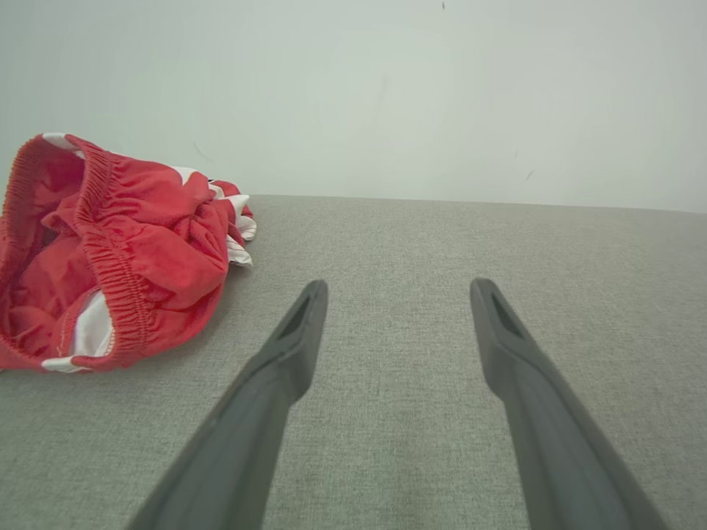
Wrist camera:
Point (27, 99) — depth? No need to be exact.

It's roughly 25 inches from the lens.

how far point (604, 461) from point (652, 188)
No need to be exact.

31 inches or so.

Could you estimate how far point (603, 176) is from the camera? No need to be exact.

24 inches.

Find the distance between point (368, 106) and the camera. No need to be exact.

Close to 23 inches.

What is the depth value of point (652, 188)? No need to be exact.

It's 24 inches away.

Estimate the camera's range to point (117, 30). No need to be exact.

Depth: 23 inches.

